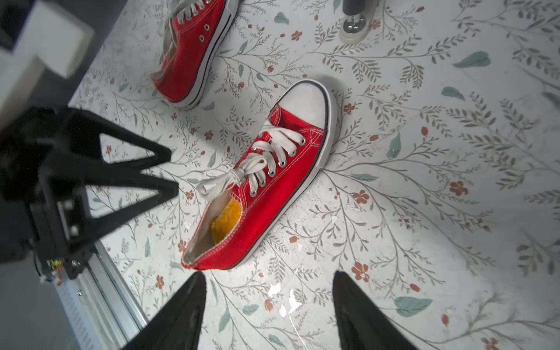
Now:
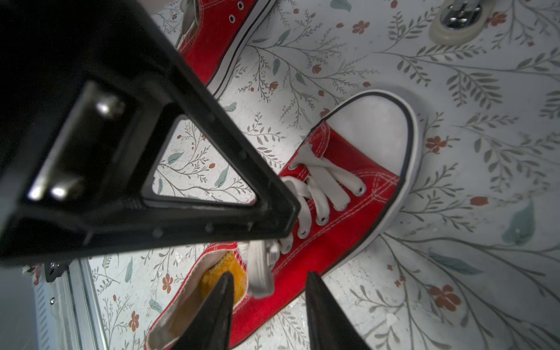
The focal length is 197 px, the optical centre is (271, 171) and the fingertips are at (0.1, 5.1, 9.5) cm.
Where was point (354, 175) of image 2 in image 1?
[298, 132]
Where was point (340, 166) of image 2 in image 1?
[289, 128]
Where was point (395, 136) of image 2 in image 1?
[318, 106]
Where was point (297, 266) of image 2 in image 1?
[272, 195]
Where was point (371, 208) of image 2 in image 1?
[310, 151]
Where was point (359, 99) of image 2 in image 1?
[295, 86]
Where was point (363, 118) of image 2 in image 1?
[299, 98]
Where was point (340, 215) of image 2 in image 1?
[293, 159]
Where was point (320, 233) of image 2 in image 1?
[283, 172]
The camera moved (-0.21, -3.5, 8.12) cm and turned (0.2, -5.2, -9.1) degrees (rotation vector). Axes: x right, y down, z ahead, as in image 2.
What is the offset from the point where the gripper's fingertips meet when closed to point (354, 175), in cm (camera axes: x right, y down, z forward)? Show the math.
In image 1: (298, 132)
Lens distortion: small, but non-square pixels can throw off triangulation
Depth by eye ≈ 13.5 cm
Right of the camera = (x − centre x) × depth ÷ focal length = (354 − 271) × 13.5 ÷ 197 = 5.7 cm
Down from the camera = (y − centre y) × depth ÷ focal length = (175 − 171) × 13.5 ÷ 197 = 0.3 cm
From the fingertips = (right, down, depth) − fingertips = (5.7, 0.3, 13.5) − (0.1, 5.1, 9.5) = (5.6, -4.8, 4.0) cm
If I closed now, would that point be between the fingertips? no
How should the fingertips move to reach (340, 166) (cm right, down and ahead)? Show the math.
In image 1: (289, 128)
Lens distortion: small, but non-square pixels can throw off triangulation
Depth by eye ≈ 13.9 cm
Right of the camera = (x − centre x) × depth ÷ focal length = (340 − 271) × 13.9 ÷ 197 = 4.9 cm
Down from the camera = (y − centre y) × depth ÷ focal length = (166 − 171) × 13.9 ÷ 197 = -0.4 cm
From the fingertips = (right, down, depth) − fingertips = (4.9, -0.4, 13.9) − (0.1, 5.1, 9.5) = (4.8, -5.5, 4.4) cm
If I closed now, would that point be between the fingertips? no
